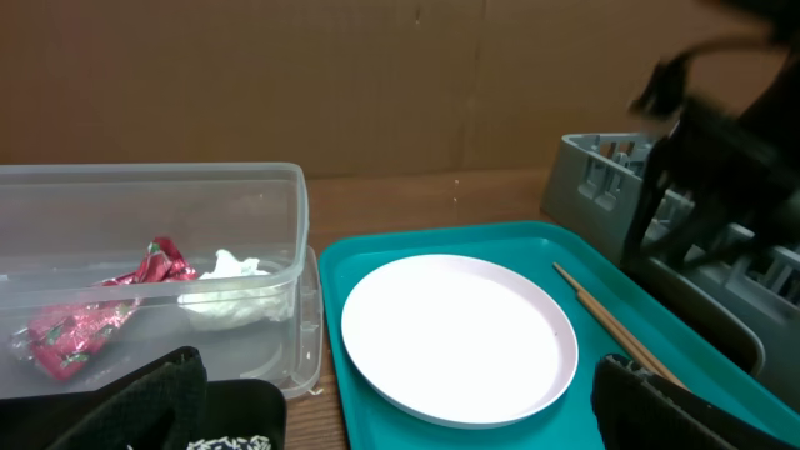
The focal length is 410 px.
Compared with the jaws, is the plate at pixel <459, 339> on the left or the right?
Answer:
right
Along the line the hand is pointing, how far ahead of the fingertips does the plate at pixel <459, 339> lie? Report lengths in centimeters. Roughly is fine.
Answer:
19 centimeters
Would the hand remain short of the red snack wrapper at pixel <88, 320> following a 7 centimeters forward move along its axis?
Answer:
yes
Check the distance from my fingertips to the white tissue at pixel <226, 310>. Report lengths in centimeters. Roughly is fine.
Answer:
17 centimeters
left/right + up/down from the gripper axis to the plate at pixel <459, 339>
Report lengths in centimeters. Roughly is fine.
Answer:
5 centimeters right and 16 centimeters down
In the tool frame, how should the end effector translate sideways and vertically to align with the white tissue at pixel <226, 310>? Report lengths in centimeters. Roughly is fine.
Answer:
10 centimeters left and 8 centimeters down
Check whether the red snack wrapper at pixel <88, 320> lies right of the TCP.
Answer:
no
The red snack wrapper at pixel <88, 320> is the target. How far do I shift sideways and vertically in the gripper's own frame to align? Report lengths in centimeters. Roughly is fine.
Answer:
17 centimeters left and 7 centimeters down
